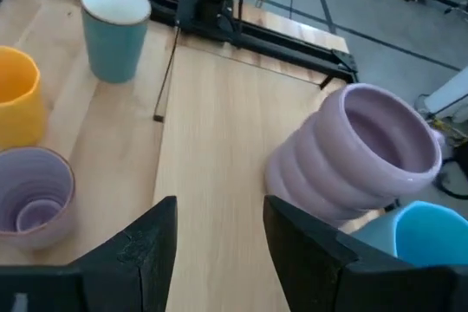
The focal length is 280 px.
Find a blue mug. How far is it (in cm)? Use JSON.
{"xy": [115, 20], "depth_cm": 36.6}
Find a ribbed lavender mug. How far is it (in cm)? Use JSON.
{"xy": [17, 189], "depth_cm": 29.2}
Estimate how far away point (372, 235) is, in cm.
16.9
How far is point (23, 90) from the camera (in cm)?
34.4
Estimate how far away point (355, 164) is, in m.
0.176
